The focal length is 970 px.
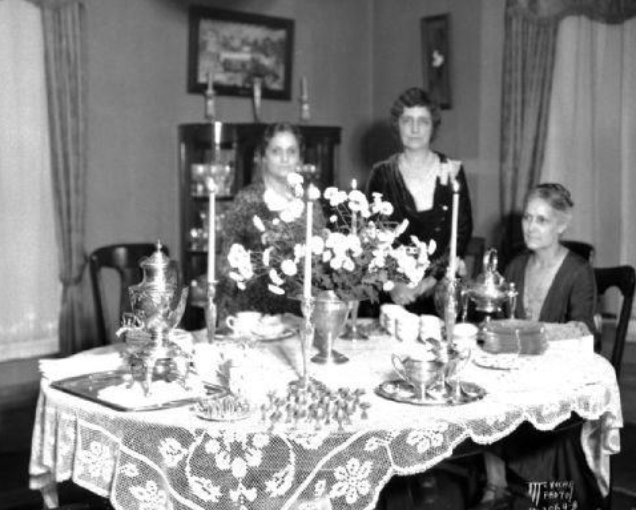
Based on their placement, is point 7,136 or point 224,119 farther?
point 224,119

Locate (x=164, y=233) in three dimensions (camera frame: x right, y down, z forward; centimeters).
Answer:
(-97, -13, 612)

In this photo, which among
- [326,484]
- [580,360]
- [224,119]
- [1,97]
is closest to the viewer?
[326,484]

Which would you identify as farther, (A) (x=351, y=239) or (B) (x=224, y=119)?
(B) (x=224, y=119)

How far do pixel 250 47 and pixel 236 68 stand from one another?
19cm

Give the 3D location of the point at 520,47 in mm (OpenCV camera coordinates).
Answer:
(1243, -1272, 5970)

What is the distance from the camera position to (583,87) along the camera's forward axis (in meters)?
5.98

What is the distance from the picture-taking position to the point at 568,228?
20.0ft

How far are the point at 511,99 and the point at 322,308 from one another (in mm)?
3211

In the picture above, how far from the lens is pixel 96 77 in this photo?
569 centimetres

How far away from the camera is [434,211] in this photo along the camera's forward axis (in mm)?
4696

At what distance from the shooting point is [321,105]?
6.91m

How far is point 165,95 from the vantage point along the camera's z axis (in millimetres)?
6043

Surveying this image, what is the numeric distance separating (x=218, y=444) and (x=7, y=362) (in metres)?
3.15

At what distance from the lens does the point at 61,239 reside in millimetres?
5513

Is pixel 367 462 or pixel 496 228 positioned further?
pixel 496 228

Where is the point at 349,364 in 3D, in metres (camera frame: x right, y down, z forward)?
(0.11, 0.38, 3.35)

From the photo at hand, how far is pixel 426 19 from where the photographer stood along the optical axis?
255 inches

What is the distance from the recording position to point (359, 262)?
10.5ft

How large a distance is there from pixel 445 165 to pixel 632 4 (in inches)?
72.7

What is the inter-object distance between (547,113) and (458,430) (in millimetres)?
3654

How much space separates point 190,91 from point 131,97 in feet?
1.42

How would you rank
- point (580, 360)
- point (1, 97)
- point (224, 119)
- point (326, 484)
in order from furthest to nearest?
1. point (224, 119)
2. point (1, 97)
3. point (580, 360)
4. point (326, 484)
